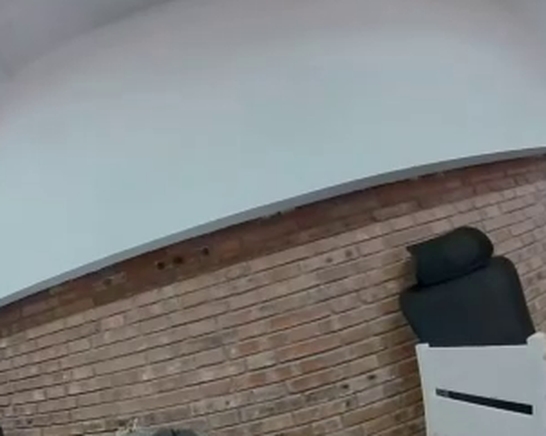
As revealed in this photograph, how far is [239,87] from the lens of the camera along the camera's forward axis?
1223mm

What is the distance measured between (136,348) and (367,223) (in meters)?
1.041

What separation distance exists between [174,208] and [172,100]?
55.3cm

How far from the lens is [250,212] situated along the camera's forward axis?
100.2cm

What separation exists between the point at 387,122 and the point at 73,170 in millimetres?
1347

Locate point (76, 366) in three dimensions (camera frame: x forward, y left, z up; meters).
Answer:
(0.776, 0.771, -0.572)

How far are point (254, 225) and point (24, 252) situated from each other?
996mm

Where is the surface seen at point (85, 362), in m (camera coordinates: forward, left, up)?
(0.789, 0.727, -0.553)

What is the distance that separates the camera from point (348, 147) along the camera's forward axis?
112.1cm

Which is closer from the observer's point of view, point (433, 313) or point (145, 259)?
point (433, 313)

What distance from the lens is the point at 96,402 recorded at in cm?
72.4

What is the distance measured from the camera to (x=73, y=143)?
107.2 centimetres

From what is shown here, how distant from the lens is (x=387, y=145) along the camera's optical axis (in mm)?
1146

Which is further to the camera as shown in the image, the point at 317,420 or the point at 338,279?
the point at 338,279

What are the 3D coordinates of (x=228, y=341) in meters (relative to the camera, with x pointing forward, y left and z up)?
(0.900, 0.143, -0.436)

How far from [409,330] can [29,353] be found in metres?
1.609

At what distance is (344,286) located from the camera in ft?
3.374

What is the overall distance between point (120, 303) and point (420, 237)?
4.108 feet

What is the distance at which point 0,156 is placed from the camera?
1.042m

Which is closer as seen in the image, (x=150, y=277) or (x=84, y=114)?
(x=150, y=277)

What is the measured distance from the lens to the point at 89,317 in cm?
87.4
